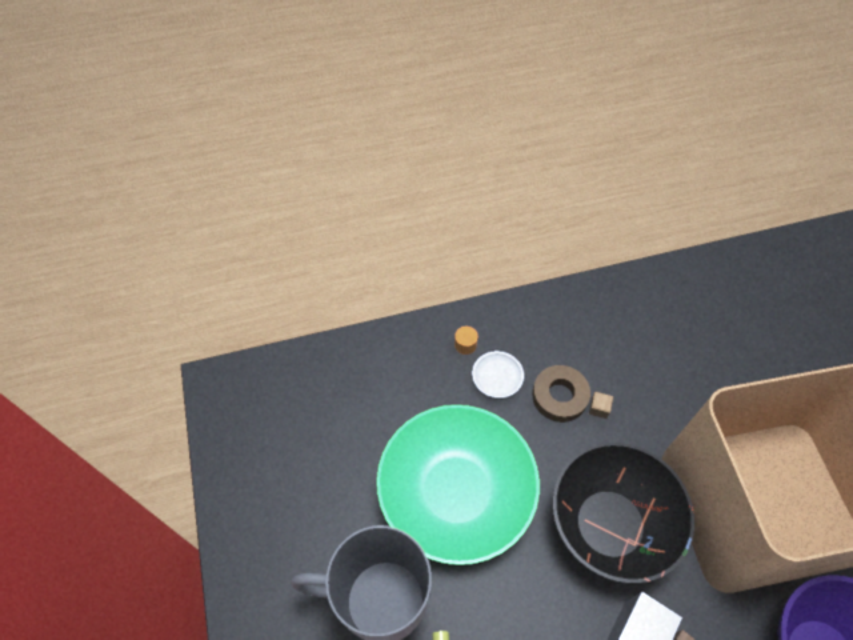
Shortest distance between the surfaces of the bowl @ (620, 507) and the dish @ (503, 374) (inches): 5
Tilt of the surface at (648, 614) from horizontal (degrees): 0
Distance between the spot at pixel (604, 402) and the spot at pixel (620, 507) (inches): 5
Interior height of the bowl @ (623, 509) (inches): 2
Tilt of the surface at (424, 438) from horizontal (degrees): 41
